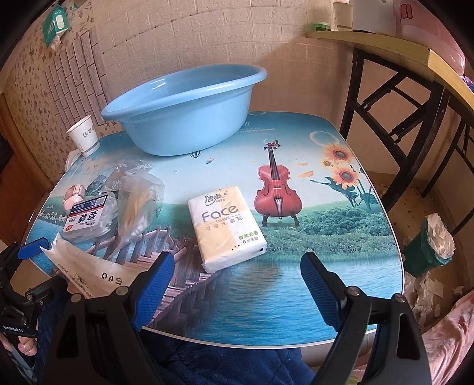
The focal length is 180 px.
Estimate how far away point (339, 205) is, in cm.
16.4
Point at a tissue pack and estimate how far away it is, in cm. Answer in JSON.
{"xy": [226, 226], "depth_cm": 13.3}
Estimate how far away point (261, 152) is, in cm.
22.9
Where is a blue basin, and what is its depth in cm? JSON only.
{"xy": [184, 109], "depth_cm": 16.4}
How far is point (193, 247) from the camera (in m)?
0.148
